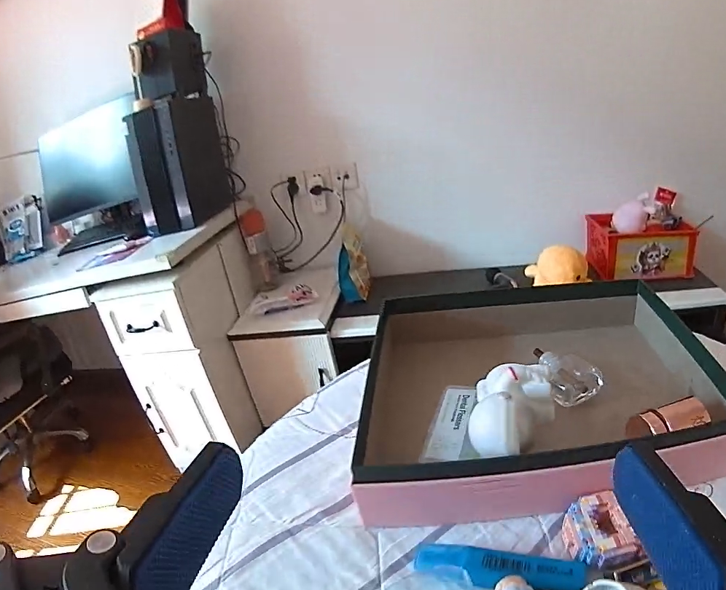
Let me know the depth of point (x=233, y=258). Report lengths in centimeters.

132.7cm

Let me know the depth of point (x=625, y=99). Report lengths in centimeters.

116.0cm

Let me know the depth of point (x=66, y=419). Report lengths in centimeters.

164.5cm

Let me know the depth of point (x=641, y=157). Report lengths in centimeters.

122.6cm

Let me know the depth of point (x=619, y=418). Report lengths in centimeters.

31.3cm

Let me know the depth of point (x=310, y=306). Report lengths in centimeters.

128.0cm

